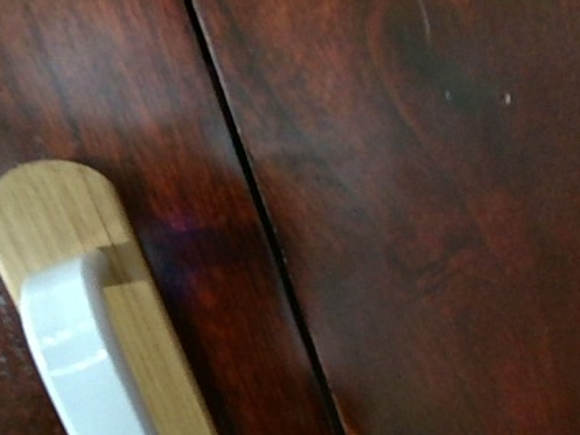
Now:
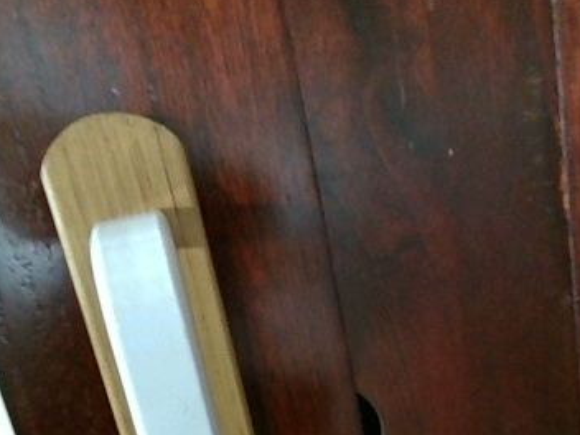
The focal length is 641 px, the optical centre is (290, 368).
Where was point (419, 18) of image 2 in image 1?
out of view
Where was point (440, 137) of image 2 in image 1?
[490, 78]
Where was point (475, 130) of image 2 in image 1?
[540, 61]
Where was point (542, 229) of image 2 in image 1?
out of view
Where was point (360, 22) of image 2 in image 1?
out of view
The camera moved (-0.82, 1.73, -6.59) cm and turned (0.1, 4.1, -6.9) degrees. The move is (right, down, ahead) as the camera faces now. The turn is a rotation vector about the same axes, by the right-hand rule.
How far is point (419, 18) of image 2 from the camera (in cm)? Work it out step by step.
Match in image 1: out of view, so can't triangulate
Depth by eye: about 19.9 cm
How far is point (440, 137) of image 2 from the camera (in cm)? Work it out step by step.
Match in image 1: (490, 78)
Lens distortion: small
With the camera's turn undone = (490, 78) rotated by (-0.1, -4.1, 6.9) degrees = (473, 108)
Disparity in x = 473 - 440 = 33 px
Pixels from centre = 473 - 290 = 183 px
Depth = (focal length * move right - pixels from centre * move ahead) / disparity = (641 * (-0.82) - 183 * (-6.59)) / 33 = (-525.62 - (-1205.97)) / 33 = 680.35 / 33 = 20.6 cm
